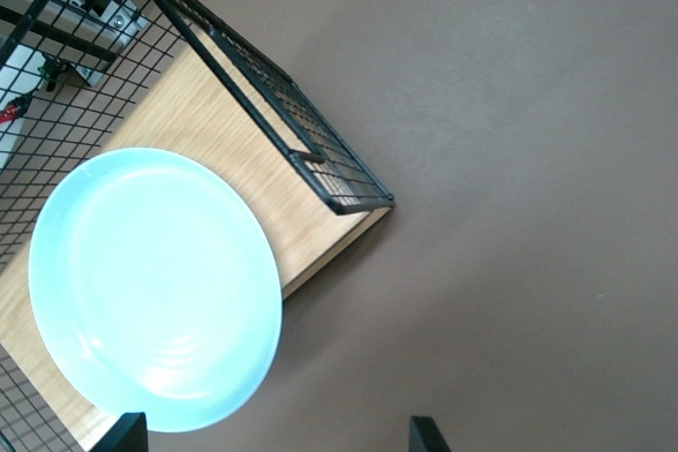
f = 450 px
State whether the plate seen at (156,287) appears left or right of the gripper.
left
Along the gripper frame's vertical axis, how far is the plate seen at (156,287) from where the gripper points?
2.7 centimeters up
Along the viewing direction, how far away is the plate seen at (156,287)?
around 30.4 centimeters
